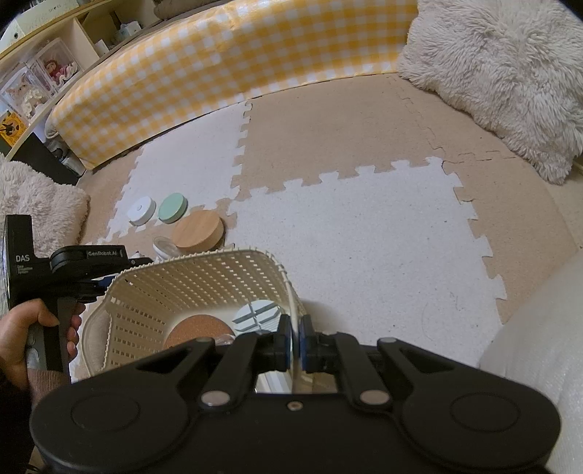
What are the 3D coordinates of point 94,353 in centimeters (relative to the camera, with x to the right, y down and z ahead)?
(-19.0, 9.4, 18.9)

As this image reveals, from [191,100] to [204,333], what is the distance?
48.6 cm

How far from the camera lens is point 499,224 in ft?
0.794

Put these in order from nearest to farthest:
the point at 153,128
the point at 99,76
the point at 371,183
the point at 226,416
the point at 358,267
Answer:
1. the point at 226,416
2. the point at 358,267
3. the point at 371,183
4. the point at 99,76
5. the point at 153,128

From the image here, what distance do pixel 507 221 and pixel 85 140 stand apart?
0.873m

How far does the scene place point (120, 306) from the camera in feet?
0.746

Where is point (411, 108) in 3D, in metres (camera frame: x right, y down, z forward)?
(0.184, -0.235, 0.368)

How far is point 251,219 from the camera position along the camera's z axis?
335 mm

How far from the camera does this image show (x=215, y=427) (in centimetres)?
4.5

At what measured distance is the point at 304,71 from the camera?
0.457m

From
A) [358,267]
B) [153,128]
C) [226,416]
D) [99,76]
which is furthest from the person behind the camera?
[153,128]

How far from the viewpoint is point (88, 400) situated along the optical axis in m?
0.041

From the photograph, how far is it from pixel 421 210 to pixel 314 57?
1.241ft

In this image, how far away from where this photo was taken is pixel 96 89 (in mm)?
391

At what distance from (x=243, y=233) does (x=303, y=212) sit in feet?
0.256

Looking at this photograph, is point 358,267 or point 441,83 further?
point 441,83

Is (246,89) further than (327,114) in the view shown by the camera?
Yes

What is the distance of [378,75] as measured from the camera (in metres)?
0.442

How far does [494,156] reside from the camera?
0.932ft

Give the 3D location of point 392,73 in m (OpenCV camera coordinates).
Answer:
(0.192, -0.360, 0.435)

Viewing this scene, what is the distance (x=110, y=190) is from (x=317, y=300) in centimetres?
53.9

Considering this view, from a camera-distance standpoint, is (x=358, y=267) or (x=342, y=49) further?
(x=342, y=49)

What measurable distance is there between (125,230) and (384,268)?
16.64 inches
